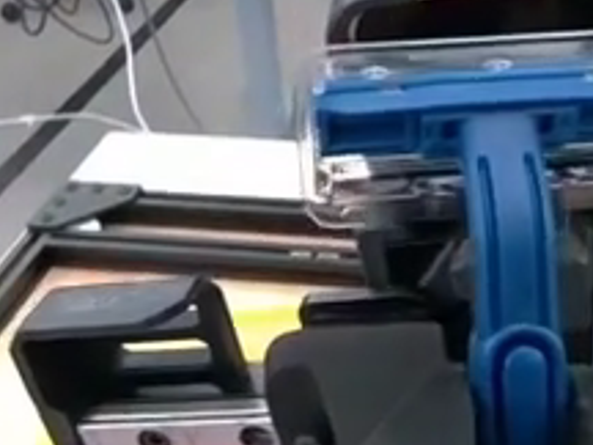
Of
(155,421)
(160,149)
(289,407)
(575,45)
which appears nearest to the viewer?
(575,45)

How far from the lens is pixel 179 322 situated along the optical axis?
164 millimetres

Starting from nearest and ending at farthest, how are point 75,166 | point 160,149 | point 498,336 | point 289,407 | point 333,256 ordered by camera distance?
point 498,336, point 289,407, point 333,256, point 160,149, point 75,166

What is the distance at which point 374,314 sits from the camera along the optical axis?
0.155 m

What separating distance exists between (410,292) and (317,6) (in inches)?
122.60

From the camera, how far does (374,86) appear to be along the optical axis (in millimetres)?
114

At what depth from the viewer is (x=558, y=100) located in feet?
0.360

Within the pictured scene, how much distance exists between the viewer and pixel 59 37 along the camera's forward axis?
321.1cm

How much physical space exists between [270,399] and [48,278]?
0.515m

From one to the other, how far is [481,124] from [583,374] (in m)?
0.034

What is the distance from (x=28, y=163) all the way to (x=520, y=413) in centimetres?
251.7

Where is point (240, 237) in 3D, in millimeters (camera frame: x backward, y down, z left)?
(-629, 11, 36)

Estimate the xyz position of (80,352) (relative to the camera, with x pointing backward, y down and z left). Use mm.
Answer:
(-176, 25, 40)

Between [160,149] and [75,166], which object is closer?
[160,149]

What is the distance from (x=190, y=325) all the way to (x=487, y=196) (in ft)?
0.256

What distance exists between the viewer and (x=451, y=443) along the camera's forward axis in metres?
0.081

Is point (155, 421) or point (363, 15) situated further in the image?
point (155, 421)

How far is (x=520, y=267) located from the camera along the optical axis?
9.7cm

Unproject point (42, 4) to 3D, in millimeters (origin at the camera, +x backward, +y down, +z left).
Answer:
(-3372, -773, 882)

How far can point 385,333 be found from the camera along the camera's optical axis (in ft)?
0.451

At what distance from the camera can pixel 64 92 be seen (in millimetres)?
2858

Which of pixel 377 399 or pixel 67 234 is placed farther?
pixel 67 234

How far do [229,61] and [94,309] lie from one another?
283.7 cm
